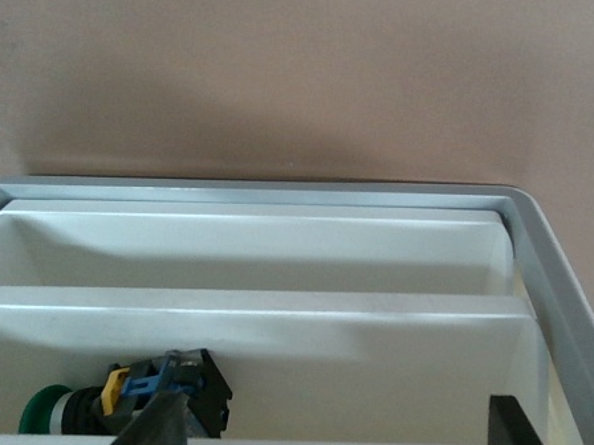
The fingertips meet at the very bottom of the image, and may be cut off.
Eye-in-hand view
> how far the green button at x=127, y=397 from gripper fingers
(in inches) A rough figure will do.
About 4 in straight-line.
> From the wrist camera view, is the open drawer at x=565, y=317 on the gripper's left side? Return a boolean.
False
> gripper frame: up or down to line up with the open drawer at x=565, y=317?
The gripper should go up.
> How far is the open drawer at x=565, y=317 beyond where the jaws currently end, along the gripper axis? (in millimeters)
About 29 mm, forward only.
